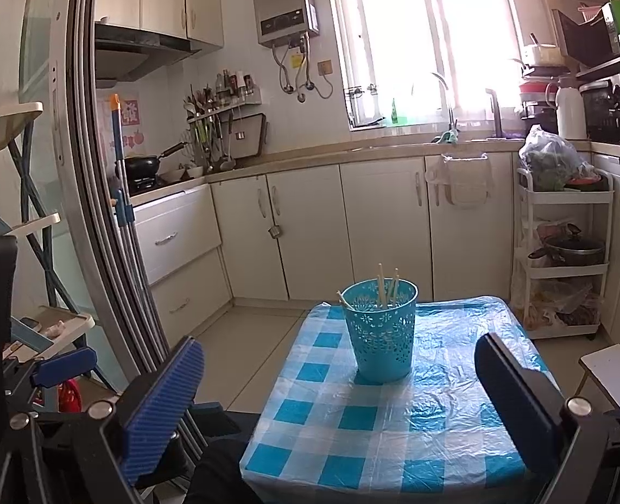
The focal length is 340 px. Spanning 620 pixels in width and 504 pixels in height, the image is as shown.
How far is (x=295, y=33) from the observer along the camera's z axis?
1.631 metres

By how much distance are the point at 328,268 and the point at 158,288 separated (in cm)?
80.6

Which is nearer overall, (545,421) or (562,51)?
(545,421)

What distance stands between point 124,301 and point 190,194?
3.580ft

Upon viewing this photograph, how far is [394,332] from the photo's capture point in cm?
51.7

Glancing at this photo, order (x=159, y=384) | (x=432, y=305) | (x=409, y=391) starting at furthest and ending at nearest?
(x=432, y=305), (x=409, y=391), (x=159, y=384)

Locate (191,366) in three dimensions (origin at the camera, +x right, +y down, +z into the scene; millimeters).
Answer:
(-42, 40, 106)

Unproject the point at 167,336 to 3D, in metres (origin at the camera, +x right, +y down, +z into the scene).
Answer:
(-0.669, 0.393, 1.423)

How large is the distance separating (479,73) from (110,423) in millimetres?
2066

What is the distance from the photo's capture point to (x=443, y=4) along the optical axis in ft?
4.777

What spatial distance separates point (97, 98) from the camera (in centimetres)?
151.6

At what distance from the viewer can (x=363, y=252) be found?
4.958ft

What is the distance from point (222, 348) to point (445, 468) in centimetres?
133.5

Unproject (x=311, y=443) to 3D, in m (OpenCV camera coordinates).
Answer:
(-0.003, 0.290, 0.448)

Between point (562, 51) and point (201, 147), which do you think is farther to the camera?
point (201, 147)

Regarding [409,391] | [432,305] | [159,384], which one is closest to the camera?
[159,384]

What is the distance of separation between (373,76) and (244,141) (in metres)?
0.882

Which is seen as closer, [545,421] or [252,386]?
[545,421]

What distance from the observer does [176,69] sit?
77.46 inches

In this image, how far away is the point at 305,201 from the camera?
1.529 m

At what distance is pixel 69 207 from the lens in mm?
471

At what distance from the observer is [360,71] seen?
5.822 ft

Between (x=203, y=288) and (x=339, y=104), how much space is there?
4.244 ft
